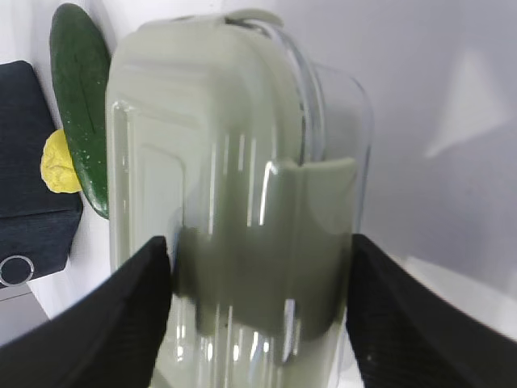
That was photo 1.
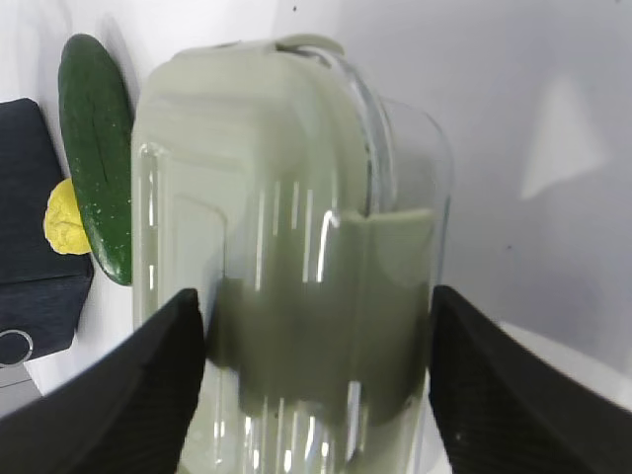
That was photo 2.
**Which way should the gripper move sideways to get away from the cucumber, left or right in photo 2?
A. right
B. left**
A.

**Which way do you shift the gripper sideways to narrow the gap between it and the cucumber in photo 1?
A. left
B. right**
A.

